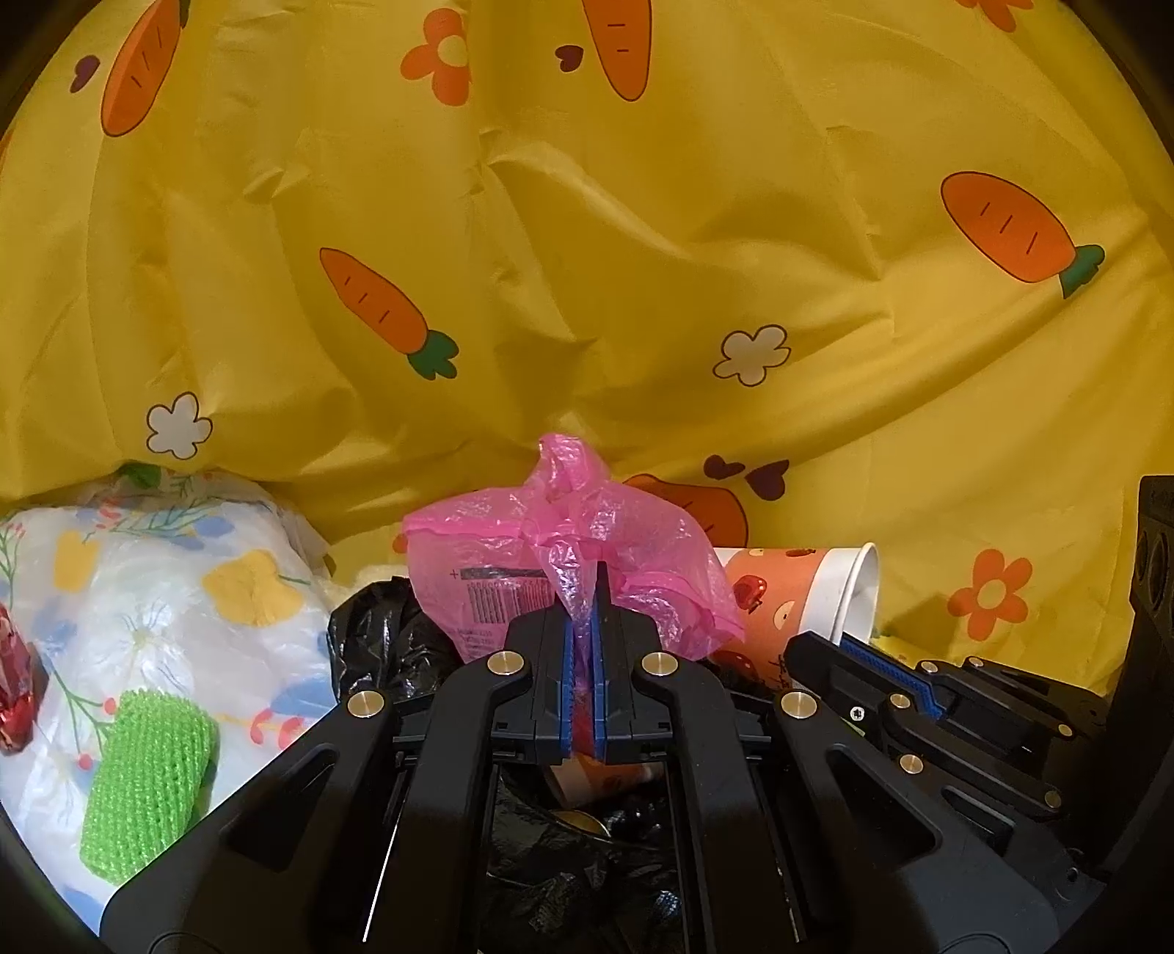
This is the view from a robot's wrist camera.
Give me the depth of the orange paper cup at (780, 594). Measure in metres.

Approx. 0.150 m.

